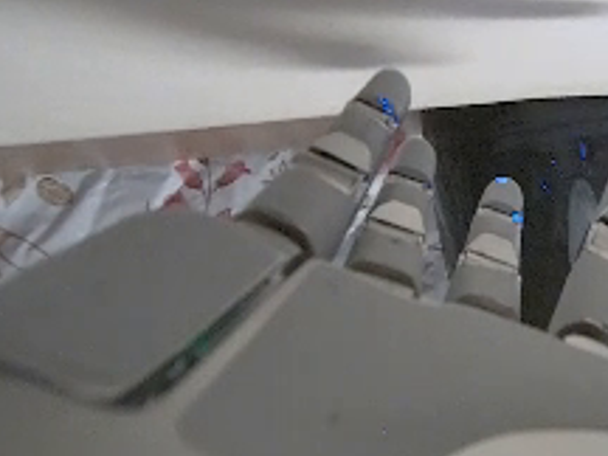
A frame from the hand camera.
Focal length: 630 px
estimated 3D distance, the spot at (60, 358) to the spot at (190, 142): 37.3 cm
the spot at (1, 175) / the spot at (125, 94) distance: 30.5 cm
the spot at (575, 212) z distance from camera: 34.2 cm
